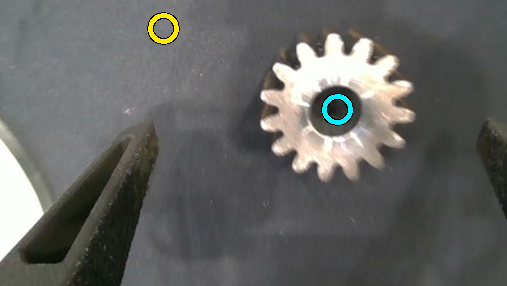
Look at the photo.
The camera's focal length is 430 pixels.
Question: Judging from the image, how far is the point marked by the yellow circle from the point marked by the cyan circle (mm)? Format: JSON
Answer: {"result_mm": 63}

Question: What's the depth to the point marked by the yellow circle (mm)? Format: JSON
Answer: {"result_mm": 141}

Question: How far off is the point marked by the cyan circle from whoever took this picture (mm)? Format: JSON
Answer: {"result_mm": 140}

